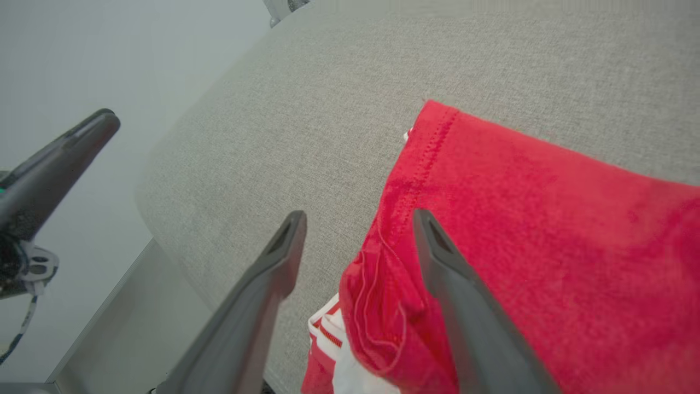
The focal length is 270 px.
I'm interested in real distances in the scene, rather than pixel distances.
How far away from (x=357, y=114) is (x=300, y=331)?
18.1cm

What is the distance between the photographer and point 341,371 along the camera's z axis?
0.435ft

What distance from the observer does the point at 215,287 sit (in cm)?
22.9

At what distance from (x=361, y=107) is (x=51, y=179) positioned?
216mm

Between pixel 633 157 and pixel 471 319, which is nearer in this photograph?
pixel 471 319

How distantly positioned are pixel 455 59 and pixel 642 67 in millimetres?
126

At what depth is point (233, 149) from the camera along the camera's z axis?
300 mm

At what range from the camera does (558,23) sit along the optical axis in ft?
0.700

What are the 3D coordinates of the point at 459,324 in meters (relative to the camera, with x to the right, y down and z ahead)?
(0.027, 0.032, 0.066)

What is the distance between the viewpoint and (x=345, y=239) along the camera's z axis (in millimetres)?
188

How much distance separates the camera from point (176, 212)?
0.297m

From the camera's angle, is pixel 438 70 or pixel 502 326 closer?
pixel 502 326

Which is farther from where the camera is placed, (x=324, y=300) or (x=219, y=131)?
(x=219, y=131)

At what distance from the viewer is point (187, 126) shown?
1.247 ft

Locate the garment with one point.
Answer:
[547,219]

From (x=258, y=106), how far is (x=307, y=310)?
24.5 cm

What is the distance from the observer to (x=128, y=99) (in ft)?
2.047

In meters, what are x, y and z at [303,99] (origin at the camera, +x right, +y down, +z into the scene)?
(-0.048, -0.103, 0.290)
